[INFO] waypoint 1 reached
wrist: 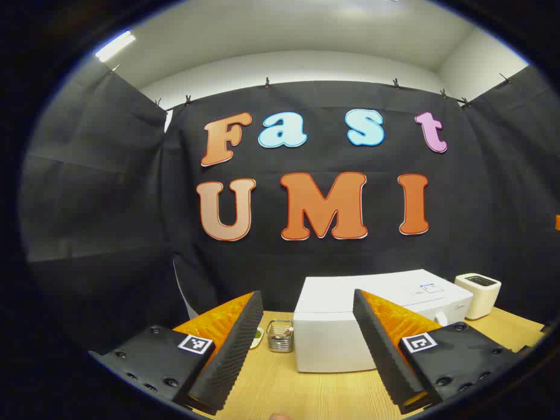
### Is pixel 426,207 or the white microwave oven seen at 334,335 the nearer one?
The white microwave oven seen at 334,335 is nearer.

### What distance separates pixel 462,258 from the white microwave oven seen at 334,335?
About 87.0 centimetres, straight-line.

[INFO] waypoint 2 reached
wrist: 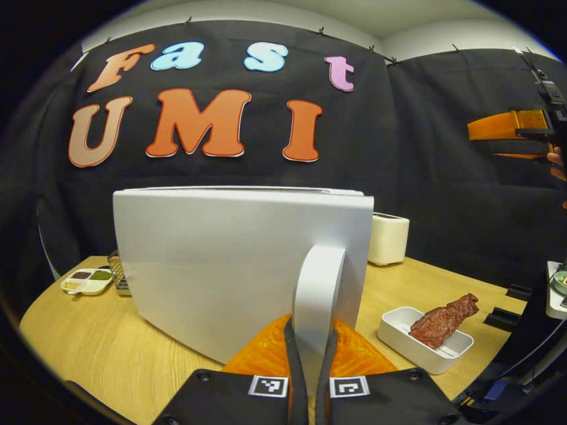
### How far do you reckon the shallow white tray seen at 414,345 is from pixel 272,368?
Somewhere around 23.8 centimetres.

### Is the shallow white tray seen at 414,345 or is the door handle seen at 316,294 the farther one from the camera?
The shallow white tray lies farther out.

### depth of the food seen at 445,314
21.8 centimetres from the camera.

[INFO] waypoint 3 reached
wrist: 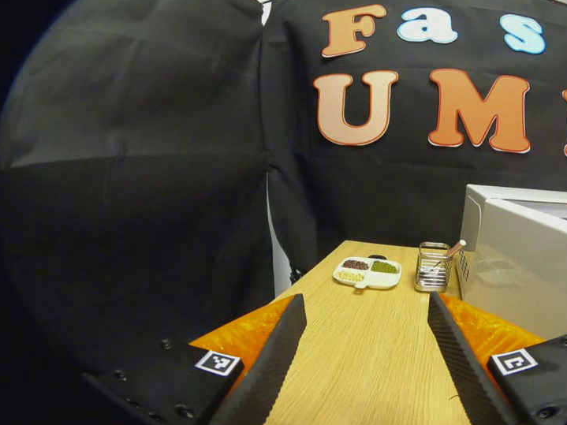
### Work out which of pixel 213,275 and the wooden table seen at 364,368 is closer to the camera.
That would be the wooden table seen at 364,368.

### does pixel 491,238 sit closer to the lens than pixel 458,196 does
Yep.

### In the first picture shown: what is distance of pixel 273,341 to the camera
It's 46.8 centimetres away.

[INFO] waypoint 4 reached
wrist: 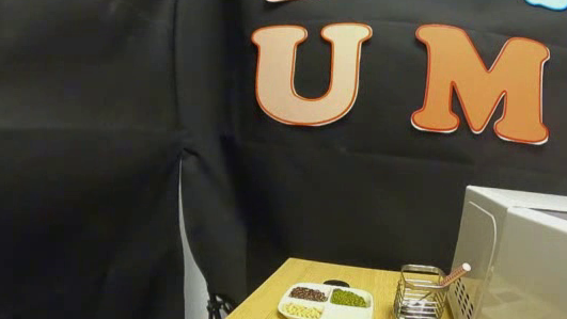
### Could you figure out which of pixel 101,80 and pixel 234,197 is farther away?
Pixel 234,197 is deeper.

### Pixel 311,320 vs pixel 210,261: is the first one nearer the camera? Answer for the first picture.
Yep.

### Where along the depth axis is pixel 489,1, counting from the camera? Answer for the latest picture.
Somewhere near 71.2 centimetres.

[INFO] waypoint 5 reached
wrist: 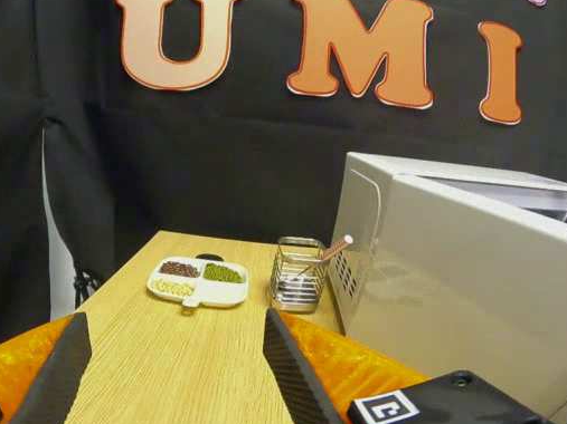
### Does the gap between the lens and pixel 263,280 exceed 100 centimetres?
Nope.

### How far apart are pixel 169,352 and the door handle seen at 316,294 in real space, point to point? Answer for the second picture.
approx 29.4 centimetres

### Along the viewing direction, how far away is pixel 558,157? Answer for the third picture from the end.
43.0 centimetres, roughly.

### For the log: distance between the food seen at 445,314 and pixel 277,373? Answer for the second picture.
Estimated: 30.0 centimetres.

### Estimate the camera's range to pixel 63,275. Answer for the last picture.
96.0 centimetres or so.

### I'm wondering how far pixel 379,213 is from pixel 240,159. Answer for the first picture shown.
That's roughly 68.6 centimetres.

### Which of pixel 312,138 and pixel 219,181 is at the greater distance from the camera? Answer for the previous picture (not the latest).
Pixel 219,181, I'd say.

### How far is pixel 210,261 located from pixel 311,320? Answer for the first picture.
It comes to 70.2 centimetres.

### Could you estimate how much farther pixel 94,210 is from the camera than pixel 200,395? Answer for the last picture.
Around 60.4 centimetres deeper.

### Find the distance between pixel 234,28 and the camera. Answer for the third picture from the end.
79.1 centimetres from the camera.

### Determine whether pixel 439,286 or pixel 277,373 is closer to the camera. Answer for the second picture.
Pixel 277,373, it seems.

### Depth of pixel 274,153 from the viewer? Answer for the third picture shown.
Roughly 103.8 centimetres from the viewpoint.

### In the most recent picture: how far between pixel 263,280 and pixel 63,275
~73.0 centimetres

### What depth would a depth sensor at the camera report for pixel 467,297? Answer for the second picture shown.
Looks like 22.7 centimetres.

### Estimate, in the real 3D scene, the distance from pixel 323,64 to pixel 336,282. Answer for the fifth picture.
roughly 53.1 centimetres

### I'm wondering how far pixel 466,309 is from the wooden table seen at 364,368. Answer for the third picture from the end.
About 25.2 centimetres.

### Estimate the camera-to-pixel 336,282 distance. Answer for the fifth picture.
Roughly 55.8 centimetres.

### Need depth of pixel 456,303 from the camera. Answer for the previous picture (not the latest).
Roughly 45.1 centimetres from the viewpoint.

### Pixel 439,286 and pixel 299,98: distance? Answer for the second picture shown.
My estimate is 94.1 centimetres.

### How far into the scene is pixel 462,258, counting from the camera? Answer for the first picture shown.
Looks like 61.4 centimetres.

